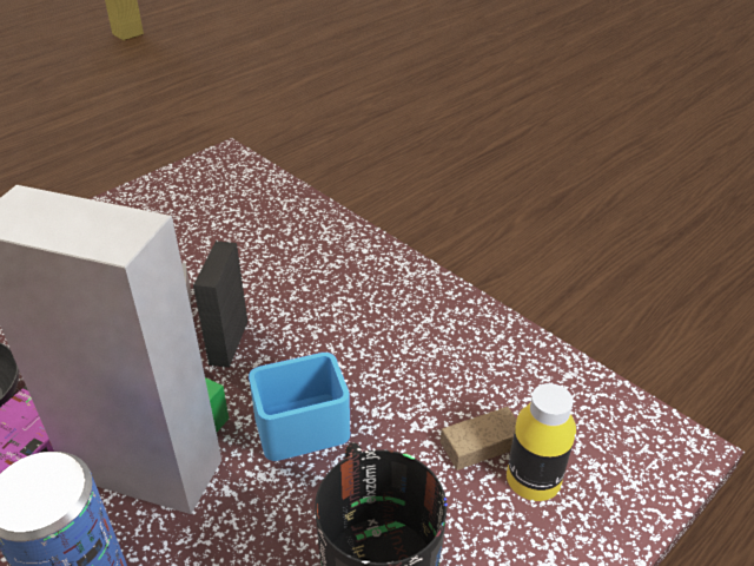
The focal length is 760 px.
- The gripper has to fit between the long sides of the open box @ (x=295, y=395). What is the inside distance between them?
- ~2.0 in
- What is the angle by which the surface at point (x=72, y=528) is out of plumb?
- ~1°
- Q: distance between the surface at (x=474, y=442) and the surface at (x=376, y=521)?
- ~4.2 in
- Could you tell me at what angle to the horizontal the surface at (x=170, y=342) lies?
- ~90°
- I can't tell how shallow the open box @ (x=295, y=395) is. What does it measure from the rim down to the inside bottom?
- ~2.0 in
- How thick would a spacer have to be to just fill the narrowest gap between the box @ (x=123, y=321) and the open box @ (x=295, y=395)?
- ~1.4 in
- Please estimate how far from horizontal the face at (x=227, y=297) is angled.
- ~90°
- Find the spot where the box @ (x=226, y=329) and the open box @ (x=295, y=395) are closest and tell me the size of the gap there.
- ~2.4 in
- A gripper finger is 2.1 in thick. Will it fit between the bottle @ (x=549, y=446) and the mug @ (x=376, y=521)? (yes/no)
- yes
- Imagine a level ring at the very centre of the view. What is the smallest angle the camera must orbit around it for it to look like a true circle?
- ~50°
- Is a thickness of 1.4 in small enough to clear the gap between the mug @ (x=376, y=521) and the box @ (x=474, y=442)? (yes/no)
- yes
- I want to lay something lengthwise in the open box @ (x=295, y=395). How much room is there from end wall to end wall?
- ~2.6 in
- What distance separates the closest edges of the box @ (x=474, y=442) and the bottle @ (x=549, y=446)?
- ~0.3 in
